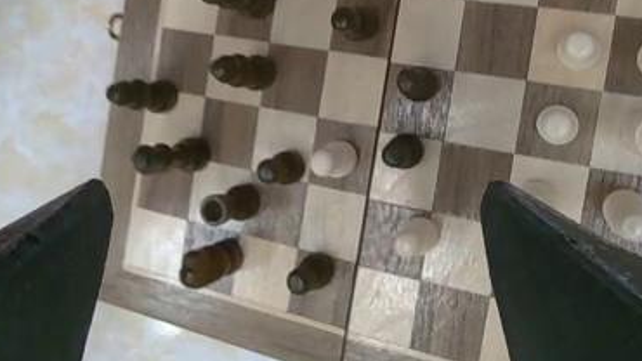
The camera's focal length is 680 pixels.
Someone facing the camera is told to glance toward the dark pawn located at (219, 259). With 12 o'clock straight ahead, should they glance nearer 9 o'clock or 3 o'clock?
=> 3 o'clock
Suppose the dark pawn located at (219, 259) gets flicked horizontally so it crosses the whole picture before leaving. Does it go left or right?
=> right
